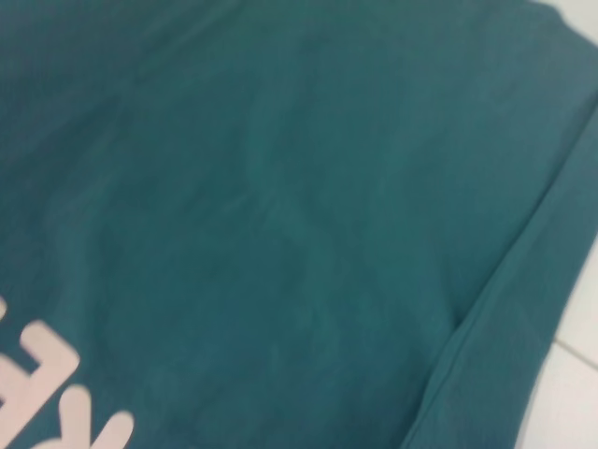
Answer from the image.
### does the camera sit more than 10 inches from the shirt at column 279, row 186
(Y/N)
Y.

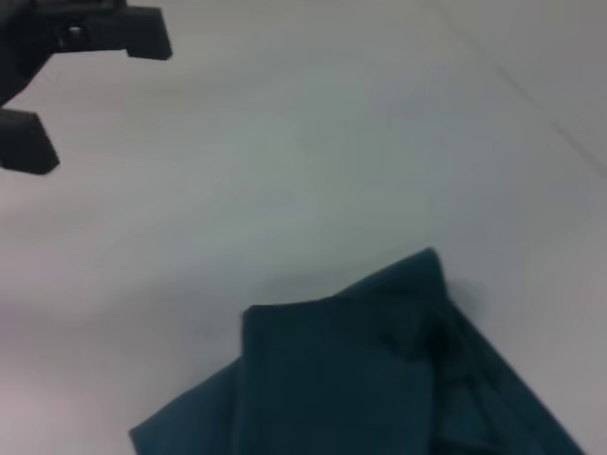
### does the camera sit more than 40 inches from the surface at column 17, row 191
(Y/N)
N.

